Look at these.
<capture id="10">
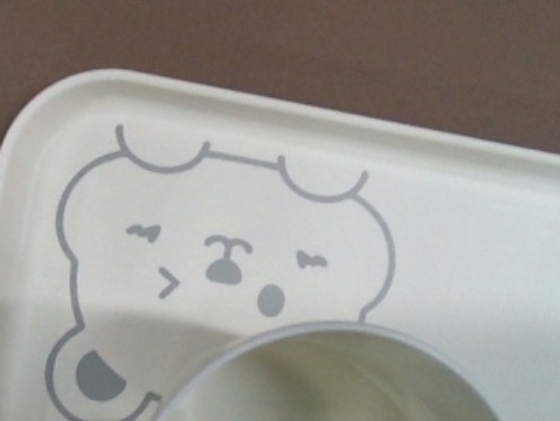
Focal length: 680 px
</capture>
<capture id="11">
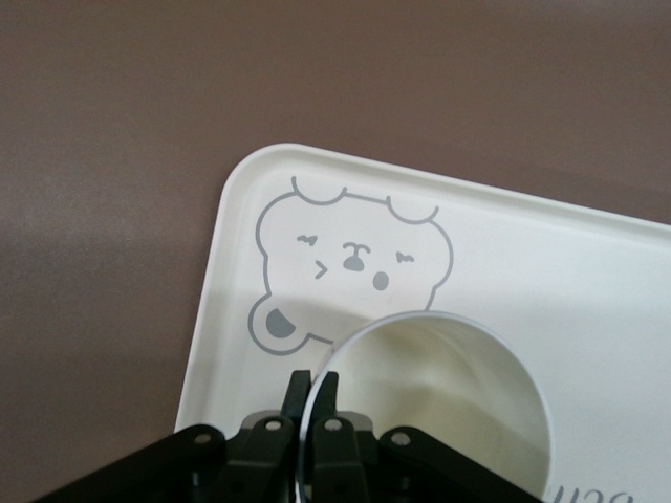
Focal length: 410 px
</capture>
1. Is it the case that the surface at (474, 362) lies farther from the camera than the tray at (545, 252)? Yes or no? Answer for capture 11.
no
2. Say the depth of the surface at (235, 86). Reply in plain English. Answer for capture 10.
The surface at (235, 86) has a depth from the camera of 0.211 meters.
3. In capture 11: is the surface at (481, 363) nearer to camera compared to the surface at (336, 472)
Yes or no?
no
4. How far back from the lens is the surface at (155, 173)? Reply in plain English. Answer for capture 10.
Measured from the camera, the surface at (155, 173) is 0.200 meters away.
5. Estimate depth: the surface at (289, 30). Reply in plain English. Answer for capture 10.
Measured from the camera, the surface at (289, 30) is 0.217 meters away.
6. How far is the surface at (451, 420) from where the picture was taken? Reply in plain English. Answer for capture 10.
The distance between the lens and the surface at (451, 420) is 0.161 meters.
